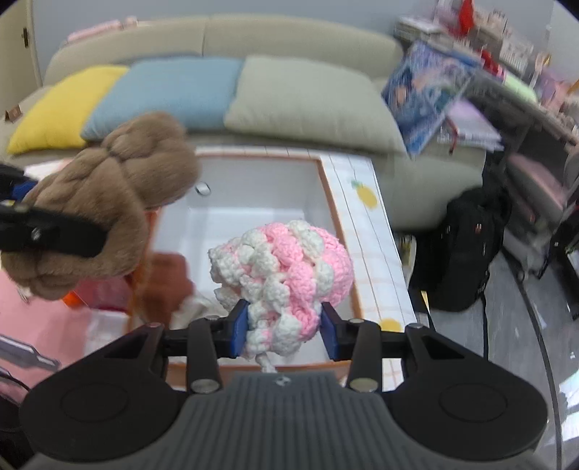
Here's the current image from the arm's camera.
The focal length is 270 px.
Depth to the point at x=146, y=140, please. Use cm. roughly 11.9 centimetres
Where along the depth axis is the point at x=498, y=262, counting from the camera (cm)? roughly 102.8 centimetres
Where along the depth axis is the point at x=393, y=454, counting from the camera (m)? roughly 0.034 metres
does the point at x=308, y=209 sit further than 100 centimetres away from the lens no
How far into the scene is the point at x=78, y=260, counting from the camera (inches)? roughly 3.9 inches
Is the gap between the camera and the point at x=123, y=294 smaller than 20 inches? yes
